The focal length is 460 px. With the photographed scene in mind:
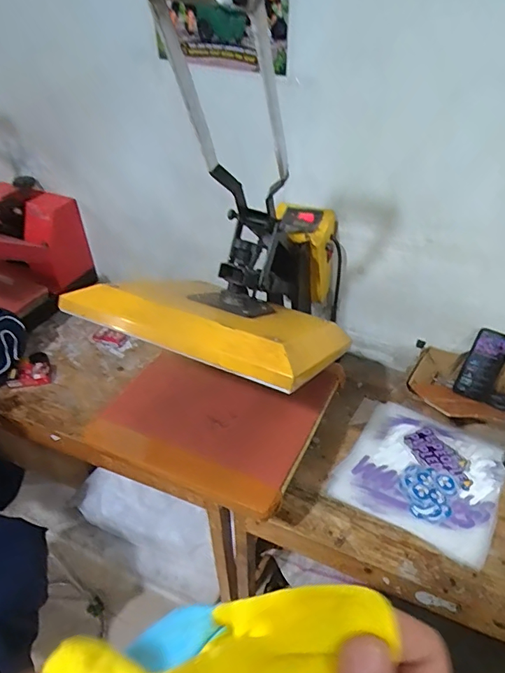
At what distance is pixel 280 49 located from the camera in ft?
2.983

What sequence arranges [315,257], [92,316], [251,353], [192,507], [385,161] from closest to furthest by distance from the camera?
[251,353] → [92,316] → [315,257] → [385,161] → [192,507]

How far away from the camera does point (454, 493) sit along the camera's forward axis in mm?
886

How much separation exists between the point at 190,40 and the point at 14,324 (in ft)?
2.446

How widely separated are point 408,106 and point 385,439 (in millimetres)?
812

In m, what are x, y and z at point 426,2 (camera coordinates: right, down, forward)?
(0.381, -0.715, 1.062)

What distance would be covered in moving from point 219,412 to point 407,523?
1.394 ft

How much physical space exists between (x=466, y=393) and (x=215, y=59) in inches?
35.46

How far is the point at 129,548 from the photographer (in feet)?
5.181

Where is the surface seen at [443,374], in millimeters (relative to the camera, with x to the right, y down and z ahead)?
(479, 97, 1113)

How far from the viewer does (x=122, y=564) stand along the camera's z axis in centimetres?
158.5

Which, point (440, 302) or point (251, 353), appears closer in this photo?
point (251, 353)

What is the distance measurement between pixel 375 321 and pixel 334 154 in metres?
0.405

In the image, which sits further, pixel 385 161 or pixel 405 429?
pixel 385 161

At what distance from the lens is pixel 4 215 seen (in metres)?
1.268

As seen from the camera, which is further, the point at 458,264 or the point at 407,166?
the point at 407,166

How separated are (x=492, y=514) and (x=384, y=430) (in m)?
0.282

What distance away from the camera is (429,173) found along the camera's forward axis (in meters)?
1.244

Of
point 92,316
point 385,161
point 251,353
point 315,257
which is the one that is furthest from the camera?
point 385,161

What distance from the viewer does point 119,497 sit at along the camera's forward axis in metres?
1.514

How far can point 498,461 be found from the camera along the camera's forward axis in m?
0.949

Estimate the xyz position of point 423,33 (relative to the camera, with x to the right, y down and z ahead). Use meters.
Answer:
(0.390, -0.675, 1.097)

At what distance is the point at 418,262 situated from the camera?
103.7 cm
